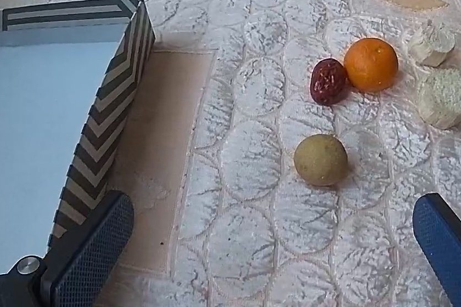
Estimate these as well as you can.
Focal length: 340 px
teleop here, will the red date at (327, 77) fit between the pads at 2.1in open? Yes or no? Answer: Yes.
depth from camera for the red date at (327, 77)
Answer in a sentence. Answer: From the lens, the red date at (327, 77) is about 7.2in away.
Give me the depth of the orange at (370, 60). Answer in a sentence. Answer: The distance from the camera to the orange at (370, 60) comes out to 7.1in.
